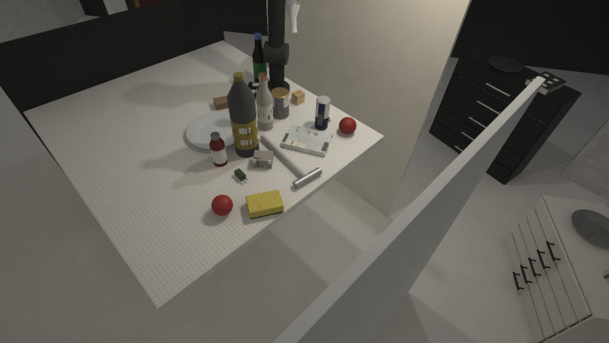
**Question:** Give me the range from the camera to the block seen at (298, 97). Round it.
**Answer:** approx. 1.4 m

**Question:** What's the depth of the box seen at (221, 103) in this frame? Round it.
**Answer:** approx. 1.4 m

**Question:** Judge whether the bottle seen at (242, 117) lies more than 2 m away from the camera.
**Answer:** no

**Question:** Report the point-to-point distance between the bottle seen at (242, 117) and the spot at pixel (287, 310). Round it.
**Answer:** approx. 1.1 m

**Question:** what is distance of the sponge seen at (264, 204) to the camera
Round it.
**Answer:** approx. 1.0 m

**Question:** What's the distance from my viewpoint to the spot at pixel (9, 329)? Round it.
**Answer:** approx. 1.6 m

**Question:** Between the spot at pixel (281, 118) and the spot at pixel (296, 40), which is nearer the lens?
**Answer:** the spot at pixel (281, 118)

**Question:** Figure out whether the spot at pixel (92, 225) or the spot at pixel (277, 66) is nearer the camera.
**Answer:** the spot at pixel (277, 66)

